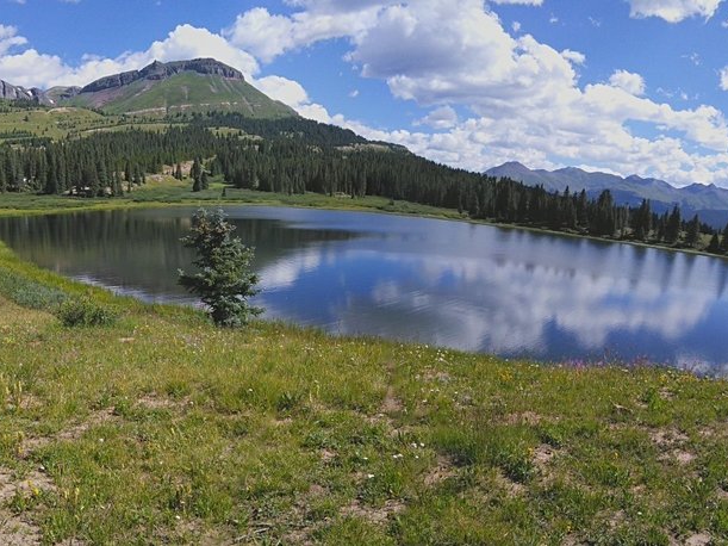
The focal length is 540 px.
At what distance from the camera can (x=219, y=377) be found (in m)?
12.9

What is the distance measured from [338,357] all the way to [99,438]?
767cm

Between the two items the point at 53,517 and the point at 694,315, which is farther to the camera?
the point at 694,315

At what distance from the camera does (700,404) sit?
44.9 feet

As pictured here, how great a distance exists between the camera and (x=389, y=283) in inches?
2449

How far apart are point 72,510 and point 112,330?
40.6ft

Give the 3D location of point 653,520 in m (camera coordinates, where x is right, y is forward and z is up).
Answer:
(4.45, 8.65, -3.83)

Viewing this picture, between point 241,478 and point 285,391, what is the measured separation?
3.52m

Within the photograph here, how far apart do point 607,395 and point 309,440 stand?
26.5 ft

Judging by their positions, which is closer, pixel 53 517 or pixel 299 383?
pixel 53 517

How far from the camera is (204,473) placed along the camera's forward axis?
29.0ft

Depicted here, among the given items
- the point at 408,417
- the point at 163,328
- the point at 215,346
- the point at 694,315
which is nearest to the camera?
the point at 408,417

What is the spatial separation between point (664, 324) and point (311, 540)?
56844 mm

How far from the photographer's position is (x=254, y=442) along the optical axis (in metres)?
10.2

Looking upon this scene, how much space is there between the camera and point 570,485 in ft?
30.7

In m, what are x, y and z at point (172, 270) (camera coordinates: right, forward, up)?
(-22.39, 60.95, 0.33)

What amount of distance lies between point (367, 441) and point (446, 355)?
933cm

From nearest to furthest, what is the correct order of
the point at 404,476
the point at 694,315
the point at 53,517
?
1. the point at 53,517
2. the point at 404,476
3. the point at 694,315

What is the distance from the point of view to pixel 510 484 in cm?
943

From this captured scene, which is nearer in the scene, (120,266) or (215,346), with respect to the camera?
(215,346)

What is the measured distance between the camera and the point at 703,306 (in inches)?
2702

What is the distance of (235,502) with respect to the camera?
8.31m

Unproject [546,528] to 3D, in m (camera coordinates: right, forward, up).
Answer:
(2.72, 8.28, -3.84)
